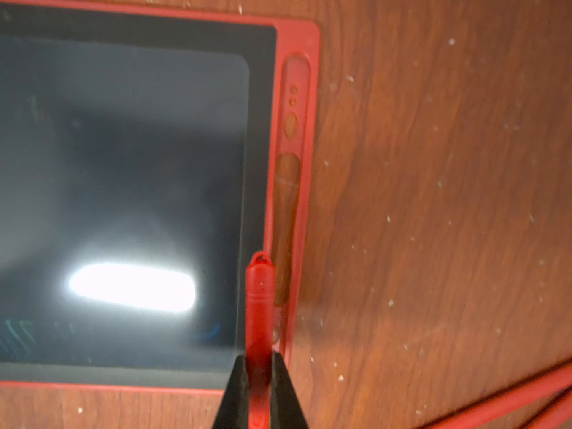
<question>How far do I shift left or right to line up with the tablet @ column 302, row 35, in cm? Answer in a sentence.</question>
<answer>With respect to the gripper tips, the lateral displacement of the tablet @ column 302, row 35 is 1.3 centimeters right.</answer>
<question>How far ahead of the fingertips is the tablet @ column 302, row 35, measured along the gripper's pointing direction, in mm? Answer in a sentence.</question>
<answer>Counting only the direction the gripper points, the tablet @ column 302, row 35 is ahead of the jaw tips by 44 millimeters.</answer>
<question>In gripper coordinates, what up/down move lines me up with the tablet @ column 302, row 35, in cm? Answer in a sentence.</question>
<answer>In the end effector's frame, the vertical correction needed to align with the tablet @ column 302, row 35 is 10.3 centimeters up.</answer>
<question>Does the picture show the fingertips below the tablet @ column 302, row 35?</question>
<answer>Yes.</answer>
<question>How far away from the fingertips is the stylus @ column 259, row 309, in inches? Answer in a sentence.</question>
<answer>The straight-line distance between the gripper tips and the stylus @ column 259, row 309 is 1.2 inches.</answer>
